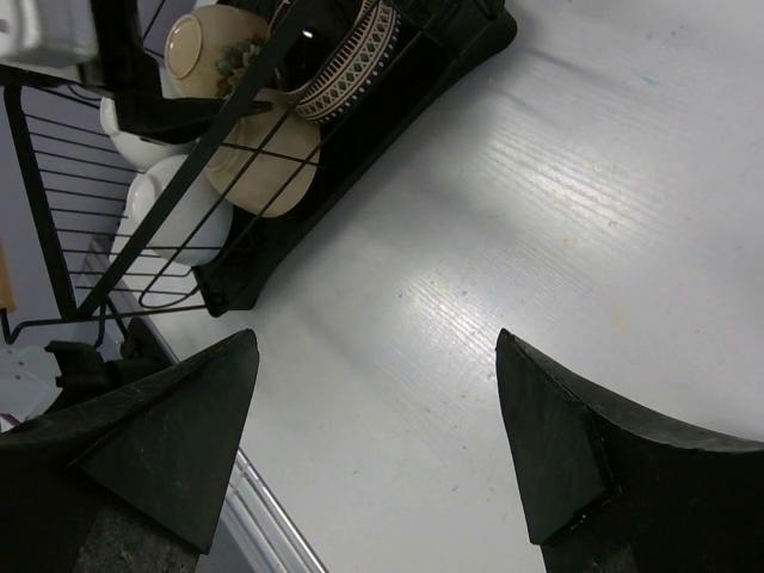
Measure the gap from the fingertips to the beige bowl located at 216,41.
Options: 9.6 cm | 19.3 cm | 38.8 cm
38.8 cm
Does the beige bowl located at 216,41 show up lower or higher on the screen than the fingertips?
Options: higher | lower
higher
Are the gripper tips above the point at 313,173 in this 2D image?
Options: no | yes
no
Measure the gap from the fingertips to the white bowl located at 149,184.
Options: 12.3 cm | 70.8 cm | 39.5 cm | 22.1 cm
39.5 cm
